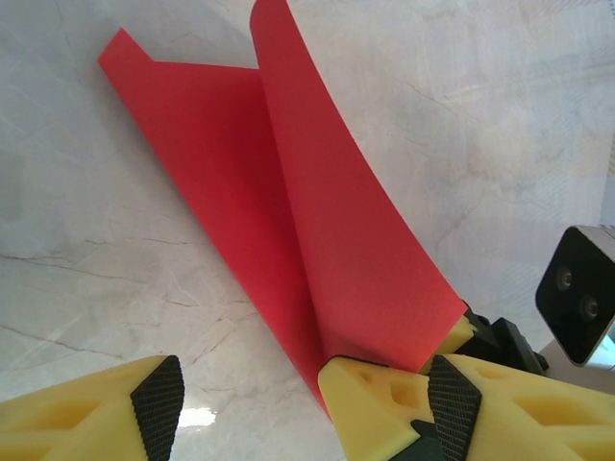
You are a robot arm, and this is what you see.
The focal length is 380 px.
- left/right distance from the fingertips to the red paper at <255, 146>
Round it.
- 2 centimetres to the left.
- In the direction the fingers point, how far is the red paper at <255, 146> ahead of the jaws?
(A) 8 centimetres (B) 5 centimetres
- A
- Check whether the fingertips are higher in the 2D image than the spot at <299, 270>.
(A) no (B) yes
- A
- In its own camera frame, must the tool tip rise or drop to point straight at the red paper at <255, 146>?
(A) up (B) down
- A
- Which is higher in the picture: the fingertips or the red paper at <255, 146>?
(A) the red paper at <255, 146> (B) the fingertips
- A
